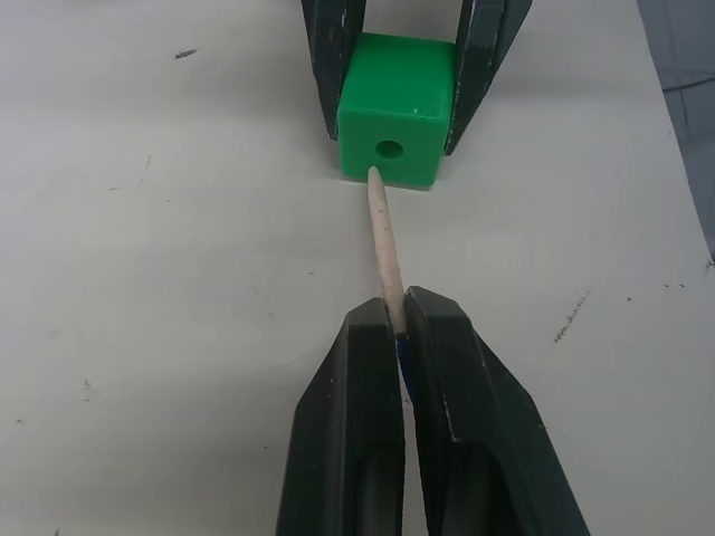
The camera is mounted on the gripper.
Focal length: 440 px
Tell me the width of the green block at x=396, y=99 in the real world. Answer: Close to 2.7 centimeters.
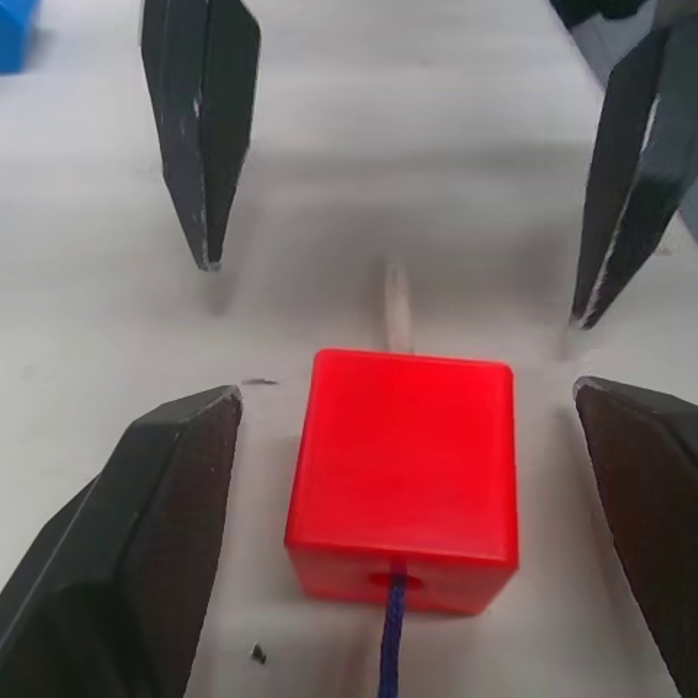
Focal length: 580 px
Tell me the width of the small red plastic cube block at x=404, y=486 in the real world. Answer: Close to 2.9 centimeters.
